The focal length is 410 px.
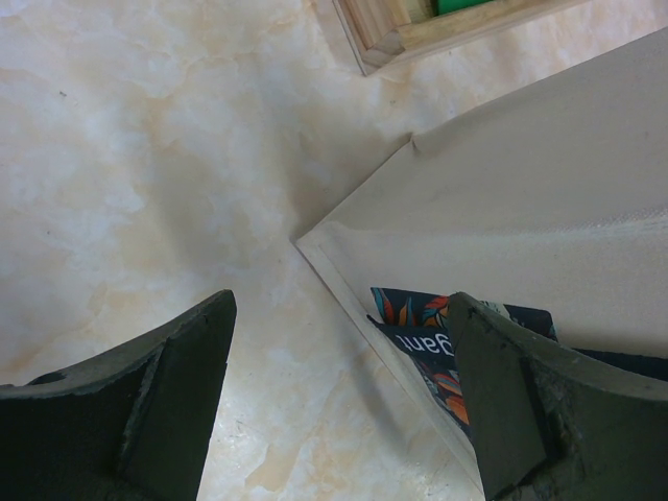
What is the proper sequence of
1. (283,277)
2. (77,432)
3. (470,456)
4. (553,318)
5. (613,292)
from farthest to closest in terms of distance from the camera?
1. (470,456)
2. (283,277)
3. (553,318)
4. (613,292)
5. (77,432)

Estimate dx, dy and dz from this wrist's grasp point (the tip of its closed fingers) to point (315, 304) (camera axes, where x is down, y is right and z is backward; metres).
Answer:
(0.020, -0.018, -0.151)

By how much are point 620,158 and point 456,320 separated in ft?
0.288

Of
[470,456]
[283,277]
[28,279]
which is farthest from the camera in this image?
[470,456]

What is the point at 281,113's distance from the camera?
290mm

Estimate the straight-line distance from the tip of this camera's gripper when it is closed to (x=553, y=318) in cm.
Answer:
8.5

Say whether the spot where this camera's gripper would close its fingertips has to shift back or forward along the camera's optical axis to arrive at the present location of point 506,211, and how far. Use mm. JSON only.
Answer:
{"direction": "forward", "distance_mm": 25}

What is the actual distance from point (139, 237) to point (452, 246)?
0.596 feet

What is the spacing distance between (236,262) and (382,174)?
0.420 feet

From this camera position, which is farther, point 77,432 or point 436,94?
point 436,94

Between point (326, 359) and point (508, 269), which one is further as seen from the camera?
point (326, 359)

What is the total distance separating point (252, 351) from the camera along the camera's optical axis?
27.6 cm

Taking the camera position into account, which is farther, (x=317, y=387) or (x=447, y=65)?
(x=447, y=65)

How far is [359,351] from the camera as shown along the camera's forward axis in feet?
1.040

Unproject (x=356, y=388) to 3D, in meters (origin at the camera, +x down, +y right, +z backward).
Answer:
(0.107, 0.013, -0.315)

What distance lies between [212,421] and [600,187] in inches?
6.10

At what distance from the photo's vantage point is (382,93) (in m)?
0.333

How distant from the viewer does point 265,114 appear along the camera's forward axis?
28.5cm

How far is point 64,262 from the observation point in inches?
8.88

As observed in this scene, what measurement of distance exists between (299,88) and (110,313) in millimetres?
197

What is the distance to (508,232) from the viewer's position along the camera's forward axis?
16.4 cm

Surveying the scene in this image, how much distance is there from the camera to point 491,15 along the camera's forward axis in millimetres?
324

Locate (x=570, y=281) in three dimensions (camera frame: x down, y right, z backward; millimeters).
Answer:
(11, 85, -148)

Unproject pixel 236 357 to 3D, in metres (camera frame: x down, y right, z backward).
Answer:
(0.071, -0.069, -0.271)

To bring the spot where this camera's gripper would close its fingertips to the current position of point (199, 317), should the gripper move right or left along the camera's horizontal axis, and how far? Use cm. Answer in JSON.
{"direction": "left", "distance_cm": 4.1}

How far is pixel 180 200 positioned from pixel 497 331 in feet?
0.702

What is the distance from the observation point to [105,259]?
0.773ft
